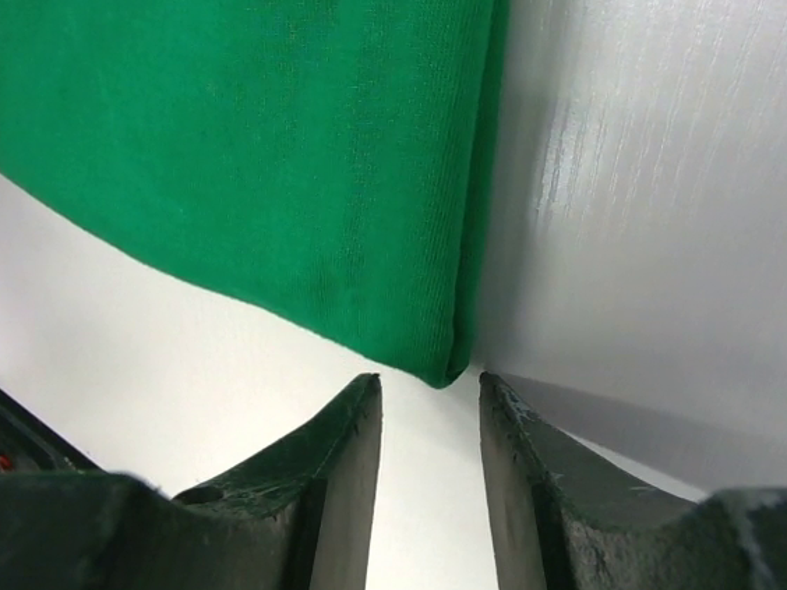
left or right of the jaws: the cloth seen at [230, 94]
Left, no doubt.
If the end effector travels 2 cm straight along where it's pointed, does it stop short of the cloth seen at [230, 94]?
Yes
